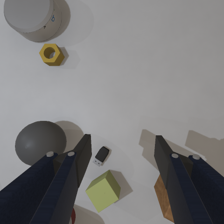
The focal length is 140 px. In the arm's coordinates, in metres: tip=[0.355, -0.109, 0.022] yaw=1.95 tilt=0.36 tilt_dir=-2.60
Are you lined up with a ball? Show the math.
Ball: pixel (39, 141)
Spot straight below the gripper: (126, 135)
Offset right in the image ≈ -0.110 m
Offset up in the image ≈ -0.003 m
Image right, in the arm's axes = (cos(yaw), sin(yaw)) = (cos(1.95), sin(1.95)) = (-0.370, 0.929)
Image up, in the arm's axes = (-sin(yaw), cos(yaw)) = (-0.929, -0.370)
Move = offset right * image right + offset up * image up = -0.110 * (-0.370, 0.929) + (-0.003) * (-0.929, -0.370) = (0.043, -0.101) m
Goal = tip + move = (0.355, -0.109) + (0.043, -0.101) = (0.398, -0.210) m
Length of the move = sqrt(0.043^2 + (-0.101)^2) = 0.110 m
Lined up (within 0.02 m)? 0.110 >= 0.02, so no
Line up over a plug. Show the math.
Plug: pixel (101, 156)
Spot straight below the gripper: (126, 135)
Offset right in the image ≈ -0.041 m
Offset up in the image ≈ -0.033 m
Image right, in the arm's axes = (cos(yaw), sin(yaw)) = (cos(1.95), sin(1.95)) = (-0.370, 0.929)
Image up, in the arm's axes = (-sin(yaw), cos(yaw)) = (-0.929, -0.370)
Move = offset right * image right + offset up * image up = -0.041 * (-0.370, 0.929) + (-0.033) * (-0.929, -0.370) = (0.046, -0.026) m
Goal = tip + move = (0.355, -0.109) + (0.046, -0.026) = (0.401, -0.135) m
Length of the move = sqrt(0.046^2 + (-0.026)^2) = 0.053 m
Lined up before the move (within 0.02 m)? 0.053 >= 0.02, so no
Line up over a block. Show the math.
Block: pixel (103, 191)
Spot straight below the gripper: (126, 135)
Offset right in the image ≈ -0.030 m
Offset up in the image ≈ -0.075 m
Image right, in the arm's axes = (cos(yaw), sin(yaw)) = (cos(1.95), sin(1.95)) = (-0.370, 0.929)
Image up, in the arm's axes = (-sin(yaw), cos(yaw)) = (-0.929, -0.370)
Move = offset right * image right + offset up * image up = -0.030 * (-0.370, 0.929) + (-0.075) * (-0.929, -0.370) = (0.081, 0.000) m
Goal = tip + move = (0.355, -0.109) + (0.081, 0.000) = (0.436, -0.109) m
Length of the move = sqrt(0.081^2 + 0.000^2) = 0.081 m
Lined up before the move (within 0.02 m)? 0.081 >= 0.02, so no
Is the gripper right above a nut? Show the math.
Nut: pixel (47, 52)
Spot straight below the gripper: (126, 135)
Offset right in the image ≈ -0.140 m
Offset up in the image ≈ 0.141 m
Image right, in the arm's axes = (cos(yaw), sin(yaw)) = (cos(1.95), sin(1.95)) = (-0.370, 0.929)
Image up, in the arm's axes = (-sin(yaw), cos(yaw)) = (-0.929, -0.370)
Move = offset right * image right + offset up * image up = -0.140 * (-0.370, 0.929) + 0.141 * (-0.929, -0.370) = (-0.079, -0.182) m
Goal = tip + move = (0.355, -0.109) + (-0.079, -0.182) = (0.276, -0.291) m
Length of the move = sqrt((-0.079)^2 + (-0.182)^2) = 0.198 m
Lined up (within 0.02 m)? 0.198 >= 0.02, so no
